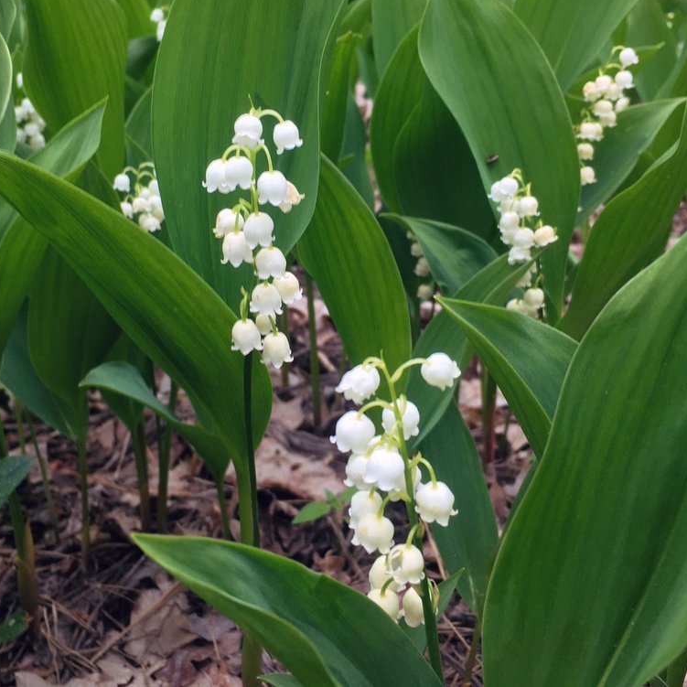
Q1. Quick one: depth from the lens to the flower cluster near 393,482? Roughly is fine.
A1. 28 centimeters

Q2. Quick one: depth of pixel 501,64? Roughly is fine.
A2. 45 centimeters

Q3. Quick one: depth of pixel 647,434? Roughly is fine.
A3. 27 centimeters

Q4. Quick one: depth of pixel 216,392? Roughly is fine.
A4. 37 centimeters

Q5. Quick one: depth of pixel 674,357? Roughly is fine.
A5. 27 centimeters

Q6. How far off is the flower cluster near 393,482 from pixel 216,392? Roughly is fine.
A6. 11 centimeters

